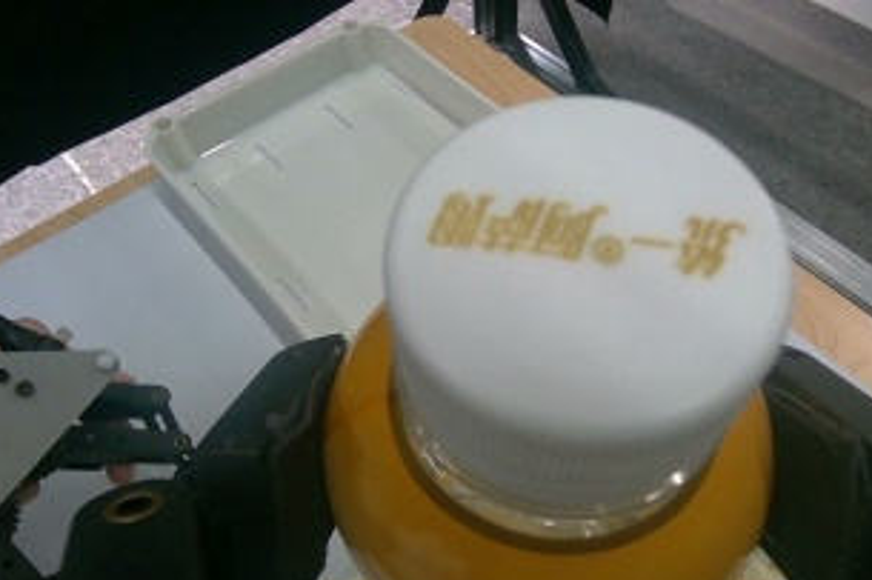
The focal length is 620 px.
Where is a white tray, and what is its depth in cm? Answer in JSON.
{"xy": [293, 158], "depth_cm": 46.0}
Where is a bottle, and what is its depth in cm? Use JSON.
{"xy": [547, 447], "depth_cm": 4.9}
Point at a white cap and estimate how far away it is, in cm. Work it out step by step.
Position in the image: (590, 278)
Endpoints: (393, 329), (790, 277)
Size in pixels = sqrt((790 - 393)**2 + (329 - 277)**2) = 400 px
Real size ~ 3.3 cm
Depth = focal length * real size / size in pixels = 620 * 3.3 / 400 = 5.1 cm
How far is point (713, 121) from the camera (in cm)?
137.7
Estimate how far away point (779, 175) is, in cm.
129.5
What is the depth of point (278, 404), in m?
0.08
